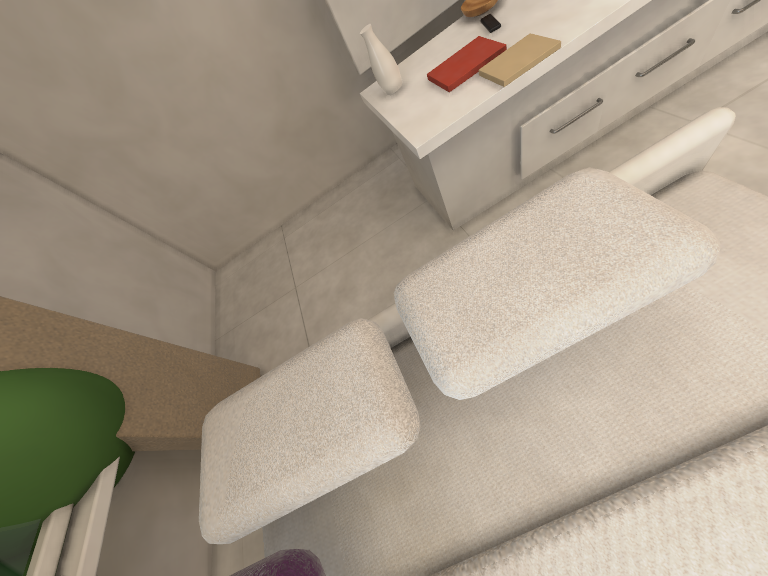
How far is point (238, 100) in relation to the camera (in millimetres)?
1746

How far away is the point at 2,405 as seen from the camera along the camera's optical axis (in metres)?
0.74

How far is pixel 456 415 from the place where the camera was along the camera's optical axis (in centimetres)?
80.4

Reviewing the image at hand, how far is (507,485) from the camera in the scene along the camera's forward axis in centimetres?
68.6

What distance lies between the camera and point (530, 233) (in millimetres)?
602

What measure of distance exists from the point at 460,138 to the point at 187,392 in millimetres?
1739

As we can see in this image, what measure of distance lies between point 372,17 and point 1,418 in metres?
2.13

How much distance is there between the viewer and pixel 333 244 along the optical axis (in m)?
2.08

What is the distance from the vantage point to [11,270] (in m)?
1.30

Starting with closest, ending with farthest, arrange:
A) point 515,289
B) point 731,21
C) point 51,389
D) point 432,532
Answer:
point 515,289, point 432,532, point 51,389, point 731,21

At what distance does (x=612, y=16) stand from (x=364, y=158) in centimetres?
170.2

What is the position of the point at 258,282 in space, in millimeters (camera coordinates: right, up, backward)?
(-1043, 46, -2253)

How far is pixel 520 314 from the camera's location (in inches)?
21.01

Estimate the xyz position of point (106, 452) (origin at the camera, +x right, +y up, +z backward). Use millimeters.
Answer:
(-967, -573, -945)

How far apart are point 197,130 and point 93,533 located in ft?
6.75

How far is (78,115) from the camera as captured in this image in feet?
5.05

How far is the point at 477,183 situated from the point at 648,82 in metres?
0.90

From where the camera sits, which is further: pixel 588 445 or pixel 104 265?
pixel 104 265

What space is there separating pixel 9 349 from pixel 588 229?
1.67m

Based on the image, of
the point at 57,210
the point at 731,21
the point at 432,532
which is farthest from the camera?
the point at 57,210

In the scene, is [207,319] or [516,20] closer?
[516,20]

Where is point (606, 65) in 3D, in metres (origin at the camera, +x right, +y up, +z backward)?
(1.006, 1.006, -1.226)

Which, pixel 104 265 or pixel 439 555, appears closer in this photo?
pixel 439 555
